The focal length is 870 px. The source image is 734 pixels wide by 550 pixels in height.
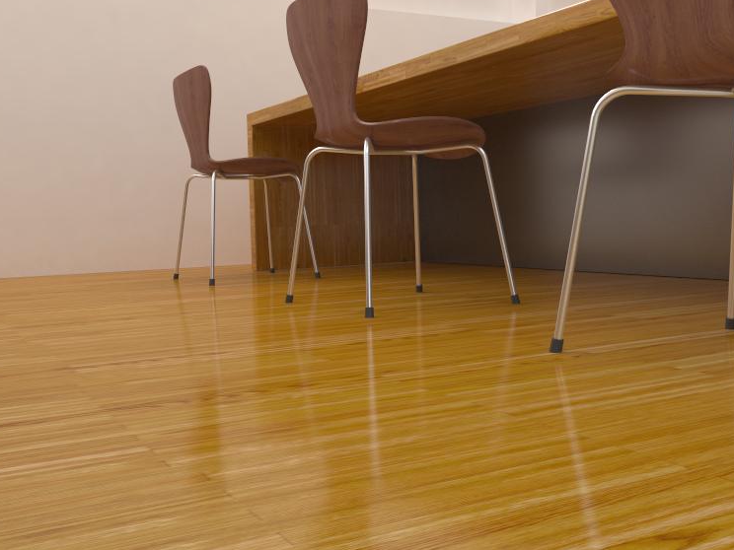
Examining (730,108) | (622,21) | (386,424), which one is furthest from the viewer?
(730,108)

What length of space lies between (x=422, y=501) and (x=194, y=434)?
30 centimetres

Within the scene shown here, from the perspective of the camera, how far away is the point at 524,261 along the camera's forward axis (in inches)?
121

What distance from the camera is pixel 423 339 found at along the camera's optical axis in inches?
54.9

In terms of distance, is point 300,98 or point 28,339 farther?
point 300,98

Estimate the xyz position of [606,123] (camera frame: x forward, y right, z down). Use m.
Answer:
(2.66, 0.74, -0.47)

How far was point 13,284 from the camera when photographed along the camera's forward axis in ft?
10.1

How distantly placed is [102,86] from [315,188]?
101 cm

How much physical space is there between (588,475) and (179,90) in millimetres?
2527

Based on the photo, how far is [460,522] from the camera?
1.86 ft

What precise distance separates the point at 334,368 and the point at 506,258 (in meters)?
0.82

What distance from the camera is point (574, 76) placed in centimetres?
231

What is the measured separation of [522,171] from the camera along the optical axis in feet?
9.97

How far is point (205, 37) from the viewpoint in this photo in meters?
3.83

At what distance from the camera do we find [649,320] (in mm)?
1527

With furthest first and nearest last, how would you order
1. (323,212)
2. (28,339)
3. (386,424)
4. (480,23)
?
(480,23) → (323,212) → (28,339) → (386,424)

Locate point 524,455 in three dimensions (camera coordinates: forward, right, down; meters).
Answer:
(0.71, 0.13, 0.15)

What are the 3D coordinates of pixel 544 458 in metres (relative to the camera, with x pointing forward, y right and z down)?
(0.70, 0.14, 0.15)

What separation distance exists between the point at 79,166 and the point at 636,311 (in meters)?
2.63

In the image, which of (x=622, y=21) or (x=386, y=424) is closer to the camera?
(x=386, y=424)

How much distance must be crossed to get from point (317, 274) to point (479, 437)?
214 centimetres

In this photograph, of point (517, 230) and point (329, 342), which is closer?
point (329, 342)

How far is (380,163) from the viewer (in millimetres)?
3599
